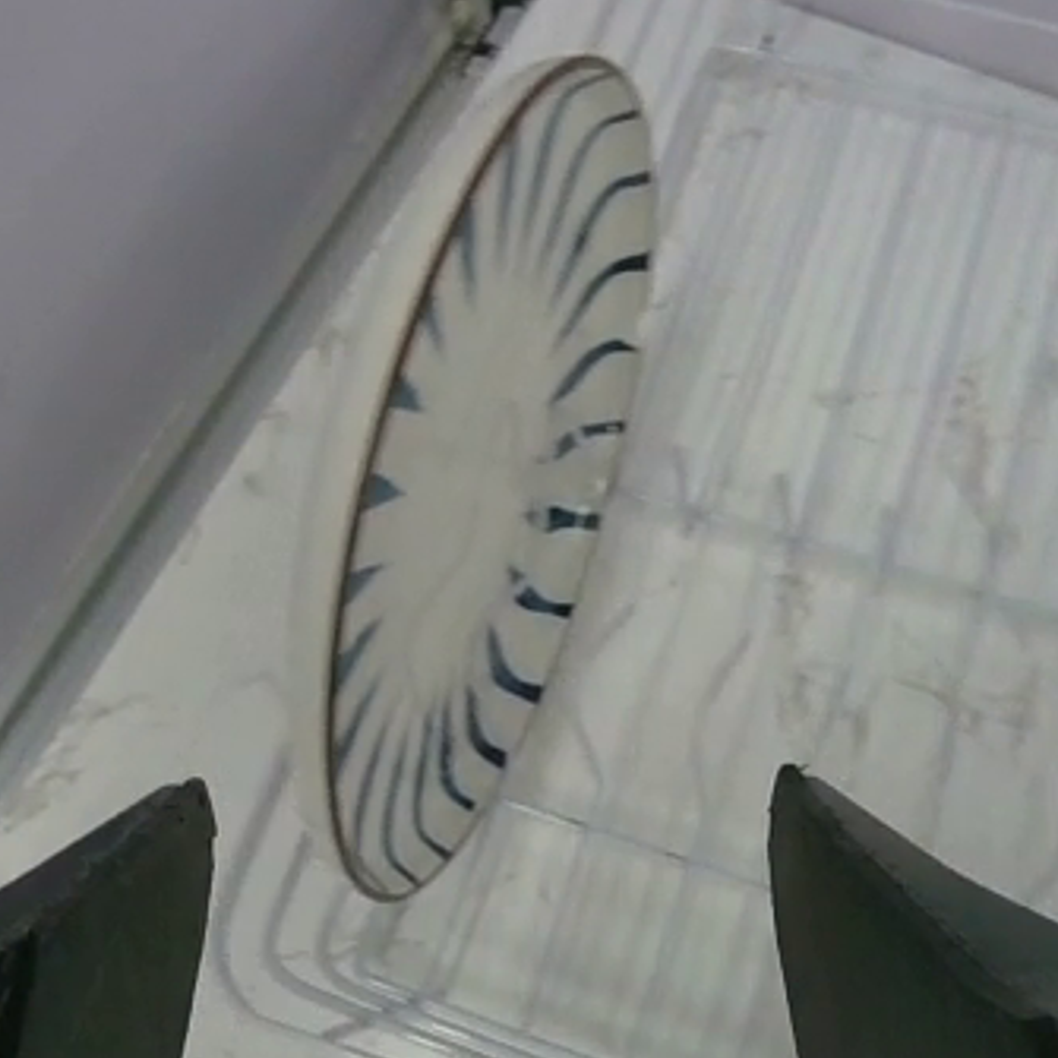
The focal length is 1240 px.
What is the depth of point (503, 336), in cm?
29.6
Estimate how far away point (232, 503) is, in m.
0.430
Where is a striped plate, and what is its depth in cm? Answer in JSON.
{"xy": [484, 465], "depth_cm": 31.5}
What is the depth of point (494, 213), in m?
0.246
